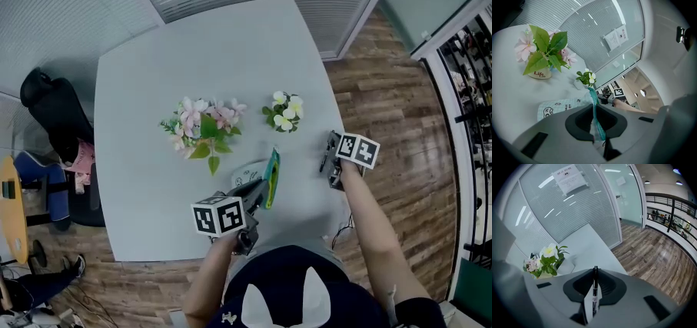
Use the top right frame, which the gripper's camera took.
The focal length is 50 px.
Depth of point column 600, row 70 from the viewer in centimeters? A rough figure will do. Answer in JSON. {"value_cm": 118}
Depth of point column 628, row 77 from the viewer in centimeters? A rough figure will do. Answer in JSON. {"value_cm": 440}
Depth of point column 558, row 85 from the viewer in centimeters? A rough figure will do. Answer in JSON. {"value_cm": 21}
